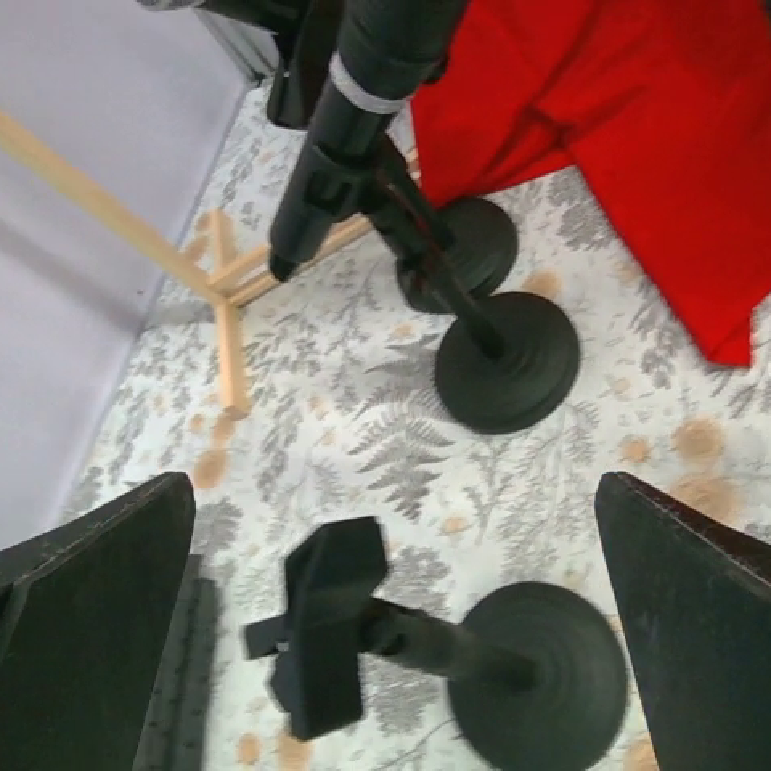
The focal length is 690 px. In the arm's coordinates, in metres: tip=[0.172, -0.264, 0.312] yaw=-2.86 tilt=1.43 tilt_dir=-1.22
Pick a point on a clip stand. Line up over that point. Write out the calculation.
Clip stand: at (527, 659)
Spot straight below the gripper: (662, 674)
Offset right in the picture ~ -0.069 m
Offset up in the picture ~ 0.011 m
Picture right, in the arm's axes = (cos(yaw), sin(yaw)) = (cos(-2.86), sin(-2.86)) = (-0.961, -0.278)
Picture up, in the arm's axes = (-sin(yaw), cos(yaw)) = (0.278, -0.961)
Move = offset right * picture right + offset up * picture up = -0.069 * (-0.961, -0.278) + 0.011 * (0.278, -0.961) = (0.069, 0.009) m
Goal = tip + move = (0.172, -0.264) + (0.069, 0.009) = (0.241, -0.255) m
Length of the move = sqrt(0.069**2 + 0.009**2) = 0.070 m
Lined up to begin with (within 0.02 m)? 0.070 >= 0.02, so no
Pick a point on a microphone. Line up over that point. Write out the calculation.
Microphone: at (394, 39)
Spot straight below the gripper: (662, 674)
Offset right in the picture ~ -0.010 m
Offset up in the picture ~ 0.187 m
Picture right, in the arm's axes = (cos(yaw), sin(yaw)) = (cos(-2.86), sin(-2.86)) = (-0.961, -0.278)
Picture up, in the arm's axes = (-sin(yaw), cos(yaw)) = (0.278, -0.961)
Move = offset right * picture right + offset up * picture up = -0.010 * (-0.961, -0.278) + 0.187 * (0.278, -0.961) = (0.062, -0.177) m
Goal = tip + move = (0.172, -0.264) + (0.062, -0.177) = (0.234, -0.441) m
Length of the move = sqrt(0.062**2 + (-0.177)**2) = 0.188 m
Lined up to begin with (within 0.02 m)? 0.188 >= 0.02, so no
